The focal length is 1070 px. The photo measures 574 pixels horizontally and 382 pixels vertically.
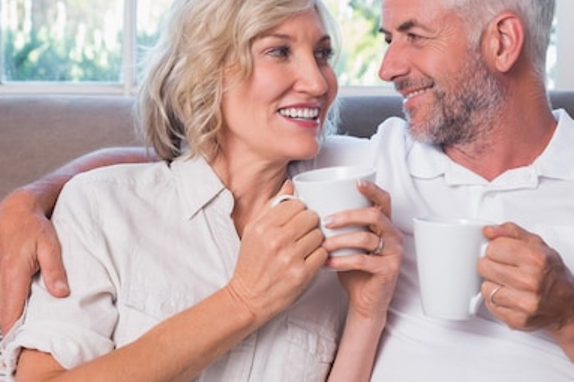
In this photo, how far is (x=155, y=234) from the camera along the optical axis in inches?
61.1

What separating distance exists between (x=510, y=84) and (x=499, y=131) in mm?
88

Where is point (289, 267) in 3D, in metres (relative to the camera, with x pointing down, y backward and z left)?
(0.10, -1.35, 0.00)

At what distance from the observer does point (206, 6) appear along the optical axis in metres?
1.60

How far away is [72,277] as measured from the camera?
4.80 feet

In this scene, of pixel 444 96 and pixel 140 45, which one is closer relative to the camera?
pixel 444 96

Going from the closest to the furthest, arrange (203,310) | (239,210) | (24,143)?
(203,310)
(239,210)
(24,143)

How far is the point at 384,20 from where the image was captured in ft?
5.91

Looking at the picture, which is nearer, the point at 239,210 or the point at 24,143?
the point at 239,210

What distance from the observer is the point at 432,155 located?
176 centimetres

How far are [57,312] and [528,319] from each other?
62 cm

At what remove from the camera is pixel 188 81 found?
162cm

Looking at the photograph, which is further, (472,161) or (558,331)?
(472,161)

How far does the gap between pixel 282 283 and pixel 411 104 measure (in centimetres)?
51

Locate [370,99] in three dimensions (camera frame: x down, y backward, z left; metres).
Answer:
(-0.17, -2.01, -0.16)

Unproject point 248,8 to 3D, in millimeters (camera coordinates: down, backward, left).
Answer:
(-270, -1581, 57)

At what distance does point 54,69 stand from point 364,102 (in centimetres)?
103

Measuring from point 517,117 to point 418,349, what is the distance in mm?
435

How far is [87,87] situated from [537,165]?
51.1 inches

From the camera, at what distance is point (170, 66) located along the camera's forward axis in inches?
65.4

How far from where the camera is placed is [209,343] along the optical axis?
1375 mm

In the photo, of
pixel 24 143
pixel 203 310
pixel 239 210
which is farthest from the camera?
pixel 24 143

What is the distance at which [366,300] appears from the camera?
5.02 ft
